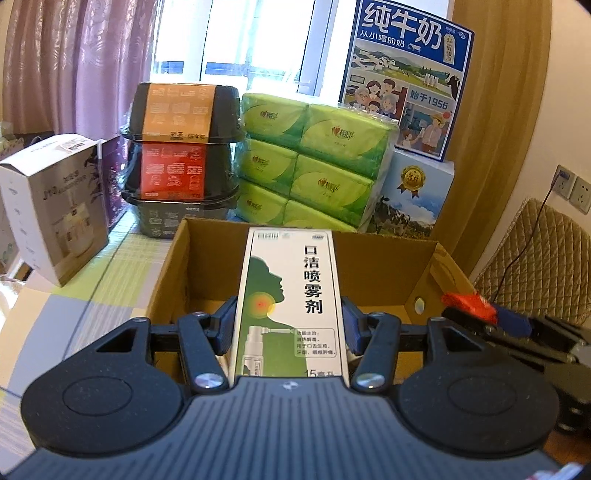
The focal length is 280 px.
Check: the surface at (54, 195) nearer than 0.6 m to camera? yes
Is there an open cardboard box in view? yes
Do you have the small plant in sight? no
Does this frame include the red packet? yes
